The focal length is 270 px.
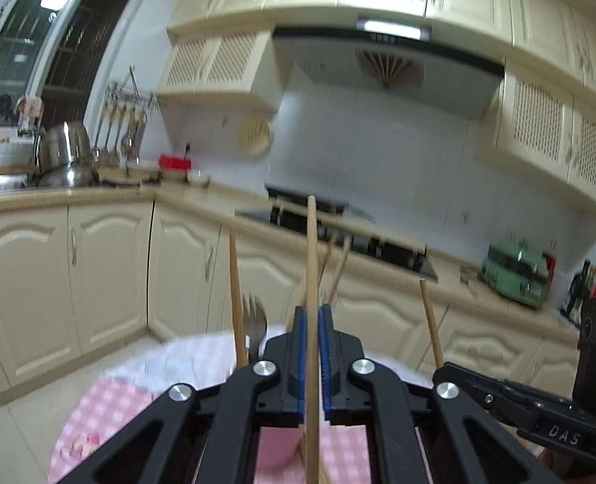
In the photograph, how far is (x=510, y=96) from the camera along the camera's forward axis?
0.709 m

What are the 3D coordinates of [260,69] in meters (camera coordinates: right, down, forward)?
(-0.191, -0.845, 1.127)

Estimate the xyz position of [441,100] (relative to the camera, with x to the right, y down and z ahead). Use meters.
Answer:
(0.667, -0.675, 1.027)

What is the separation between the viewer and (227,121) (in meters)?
1.551

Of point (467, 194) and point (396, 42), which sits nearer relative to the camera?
point (396, 42)

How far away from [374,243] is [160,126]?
1.525 meters

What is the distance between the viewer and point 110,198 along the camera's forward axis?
86.5 centimetres

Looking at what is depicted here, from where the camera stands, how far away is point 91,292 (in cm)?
87.0

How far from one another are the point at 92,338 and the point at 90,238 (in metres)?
0.466

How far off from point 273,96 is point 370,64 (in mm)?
573

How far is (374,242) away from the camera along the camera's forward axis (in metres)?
1.076

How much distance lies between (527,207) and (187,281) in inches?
64.85

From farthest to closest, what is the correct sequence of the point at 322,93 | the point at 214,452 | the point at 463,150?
the point at 322,93
the point at 463,150
the point at 214,452

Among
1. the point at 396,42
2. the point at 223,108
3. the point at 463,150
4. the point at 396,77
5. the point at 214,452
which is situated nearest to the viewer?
the point at 214,452

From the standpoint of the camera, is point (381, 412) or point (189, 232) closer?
point (381, 412)

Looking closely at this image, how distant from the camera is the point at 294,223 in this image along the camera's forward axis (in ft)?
3.414

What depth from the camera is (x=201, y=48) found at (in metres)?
1.215

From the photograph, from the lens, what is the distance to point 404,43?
0.697m

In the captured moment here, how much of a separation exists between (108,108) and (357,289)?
1.580 metres

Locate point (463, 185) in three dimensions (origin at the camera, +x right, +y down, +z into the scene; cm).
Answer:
(80.1, -27.8, 112.0)

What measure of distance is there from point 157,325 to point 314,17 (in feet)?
5.545

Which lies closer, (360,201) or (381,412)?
(381,412)

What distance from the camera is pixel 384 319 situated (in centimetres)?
78.1
